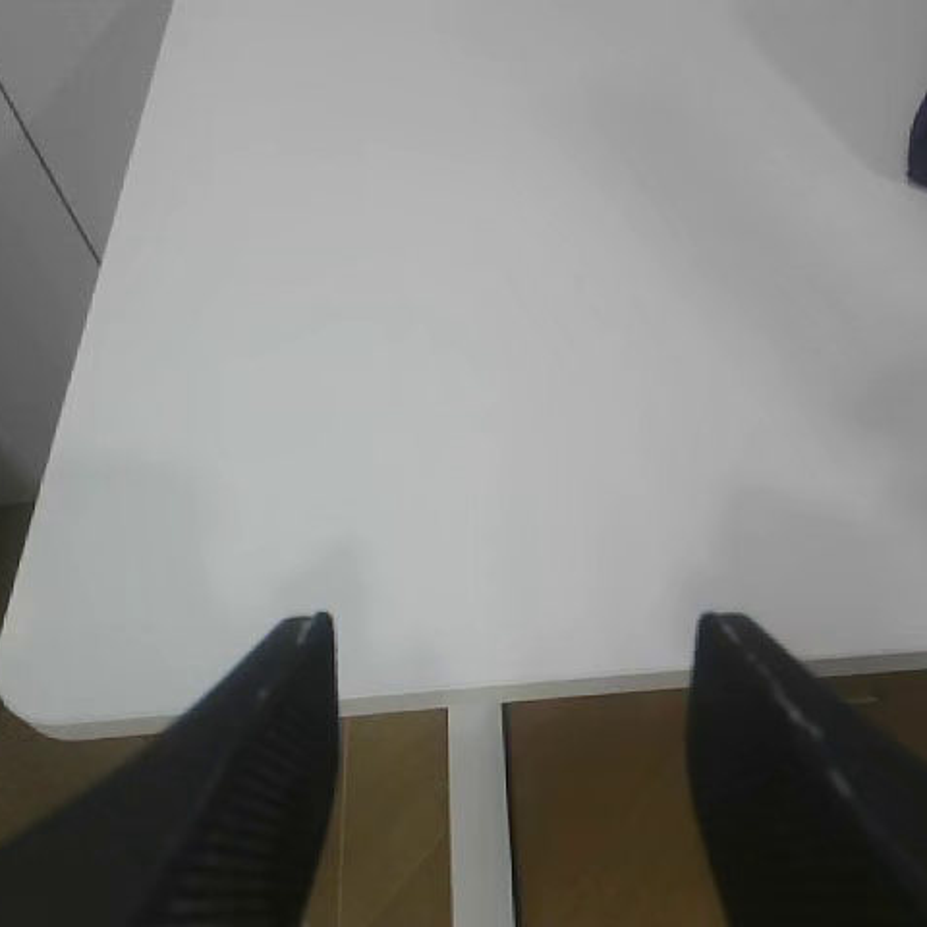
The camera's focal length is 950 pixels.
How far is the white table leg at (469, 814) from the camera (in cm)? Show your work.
Real size: about 5.9 cm
Edges: (449, 816), (507, 812)
Apparent size = sqrt((507 - 449)^2 + (816 - 812)^2) = 58 px
Depth = focal length * real size / apparent size = 950 * 5.9 / 58 = 96.6 cm
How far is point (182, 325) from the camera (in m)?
0.443
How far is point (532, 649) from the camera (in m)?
0.338
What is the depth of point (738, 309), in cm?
41.4
